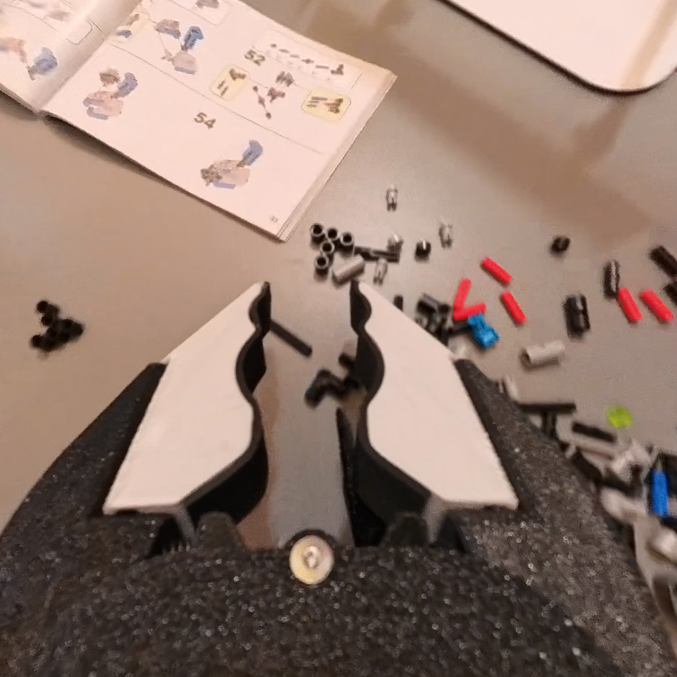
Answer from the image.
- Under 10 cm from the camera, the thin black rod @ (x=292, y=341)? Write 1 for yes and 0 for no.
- 0
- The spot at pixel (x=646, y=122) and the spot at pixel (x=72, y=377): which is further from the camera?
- The spot at pixel (x=646, y=122).
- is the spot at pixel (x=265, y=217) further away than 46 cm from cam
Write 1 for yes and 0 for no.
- 0
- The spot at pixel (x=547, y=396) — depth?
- 17.4 cm.
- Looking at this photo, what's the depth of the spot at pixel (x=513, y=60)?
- 21.9 cm.
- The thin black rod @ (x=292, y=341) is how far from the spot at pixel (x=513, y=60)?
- 21.2 cm.
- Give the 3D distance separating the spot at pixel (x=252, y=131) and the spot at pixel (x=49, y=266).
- 13.7 cm.
